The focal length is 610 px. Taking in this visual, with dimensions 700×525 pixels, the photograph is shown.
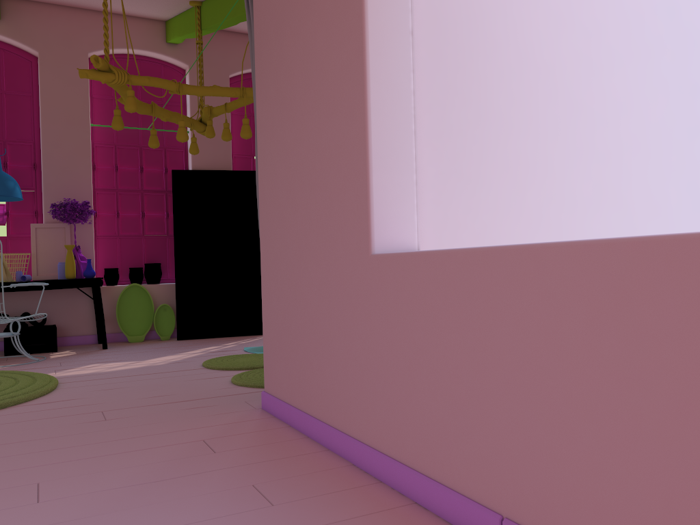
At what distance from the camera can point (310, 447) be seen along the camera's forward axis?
295 cm

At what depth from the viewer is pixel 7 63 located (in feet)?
23.9

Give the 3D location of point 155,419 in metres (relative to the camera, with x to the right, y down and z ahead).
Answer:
(-1.15, 0.89, 3.59)

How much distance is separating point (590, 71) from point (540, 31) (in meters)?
0.38

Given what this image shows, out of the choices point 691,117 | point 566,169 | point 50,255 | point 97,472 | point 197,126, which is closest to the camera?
point 97,472

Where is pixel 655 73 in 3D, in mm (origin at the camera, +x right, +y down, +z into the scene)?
(1742, -1118, 3459)

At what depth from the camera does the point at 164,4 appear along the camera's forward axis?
21.6ft

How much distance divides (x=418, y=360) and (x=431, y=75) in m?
1.33

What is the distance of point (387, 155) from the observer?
8.39ft

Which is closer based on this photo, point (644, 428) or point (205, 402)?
point (644, 428)

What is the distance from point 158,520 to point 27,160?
653 cm

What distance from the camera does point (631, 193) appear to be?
132 inches

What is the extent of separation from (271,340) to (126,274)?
489 cm

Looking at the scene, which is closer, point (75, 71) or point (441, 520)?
point (441, 520)

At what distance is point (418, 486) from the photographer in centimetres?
222

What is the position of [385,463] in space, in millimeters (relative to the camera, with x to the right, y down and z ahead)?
(141, 779, 2431)

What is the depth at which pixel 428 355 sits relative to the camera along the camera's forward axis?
2160 millimetres

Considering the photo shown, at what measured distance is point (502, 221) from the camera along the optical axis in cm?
294

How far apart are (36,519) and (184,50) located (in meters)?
7.03

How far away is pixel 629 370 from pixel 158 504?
1.75 m

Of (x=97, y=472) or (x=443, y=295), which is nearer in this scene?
(x=443, y=295)

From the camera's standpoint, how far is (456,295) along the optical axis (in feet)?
6.59

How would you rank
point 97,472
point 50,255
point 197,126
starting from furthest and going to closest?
1. point 50,255
2. point 197,126
3. point 97,472
